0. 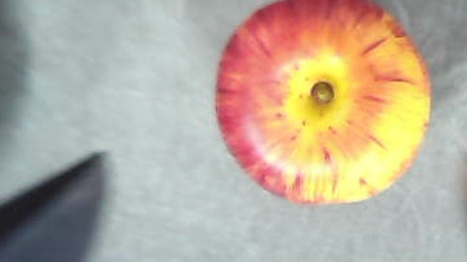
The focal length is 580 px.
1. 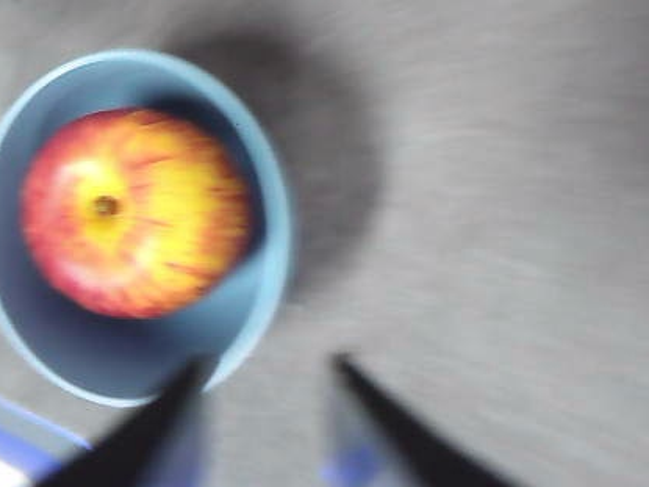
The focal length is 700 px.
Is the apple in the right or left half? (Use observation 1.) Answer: left
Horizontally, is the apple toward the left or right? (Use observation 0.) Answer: right
